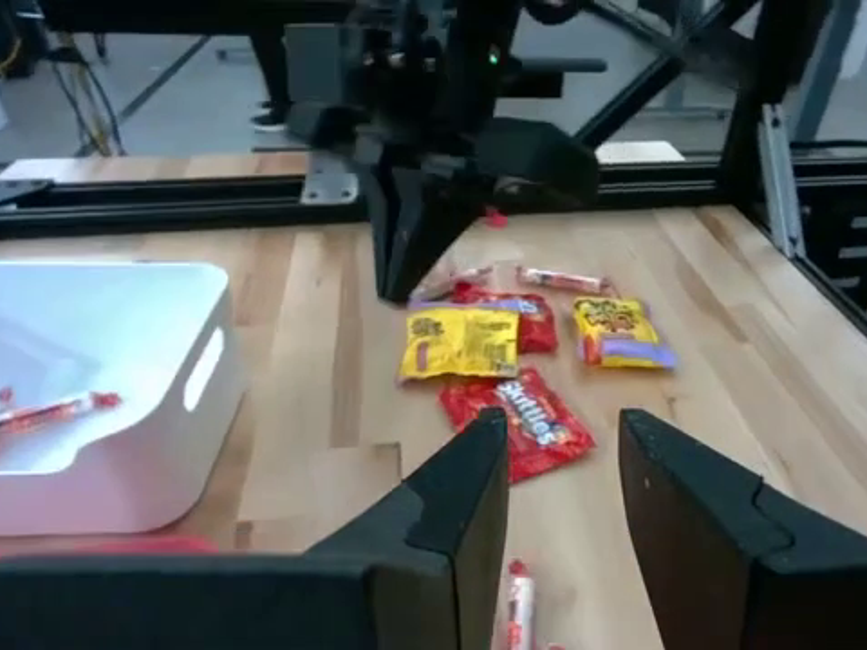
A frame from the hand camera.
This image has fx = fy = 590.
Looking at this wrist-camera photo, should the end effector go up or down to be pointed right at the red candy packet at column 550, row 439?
down
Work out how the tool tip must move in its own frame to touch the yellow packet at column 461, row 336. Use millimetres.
left by 48 mm, then down by 91 mm, then forward by 295 mm
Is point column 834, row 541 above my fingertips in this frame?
nope
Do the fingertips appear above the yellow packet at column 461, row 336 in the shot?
nope
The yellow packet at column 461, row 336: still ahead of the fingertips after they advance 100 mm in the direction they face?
yep
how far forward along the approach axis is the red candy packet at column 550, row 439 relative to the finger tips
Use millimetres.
217 mm
